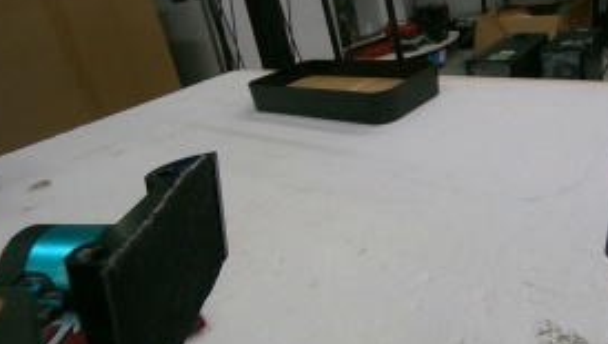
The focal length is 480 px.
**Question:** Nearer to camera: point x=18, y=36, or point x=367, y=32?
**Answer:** point x=18, y=36

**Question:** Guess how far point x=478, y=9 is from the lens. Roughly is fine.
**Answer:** ~3.3 metres

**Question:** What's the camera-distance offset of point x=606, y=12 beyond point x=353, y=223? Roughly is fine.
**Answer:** ~2.2 metres

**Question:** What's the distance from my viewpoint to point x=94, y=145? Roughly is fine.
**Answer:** ~0.6 metres

